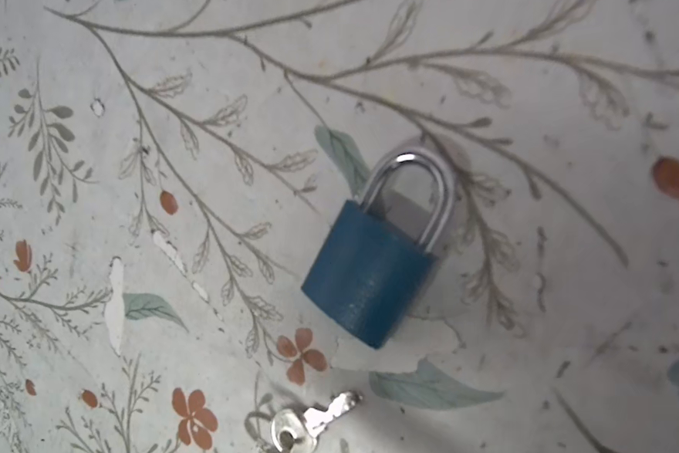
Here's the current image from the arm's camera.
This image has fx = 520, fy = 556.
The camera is 12 centimetres above the tabletop.
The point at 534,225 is 0 centimetres above the tabletop.
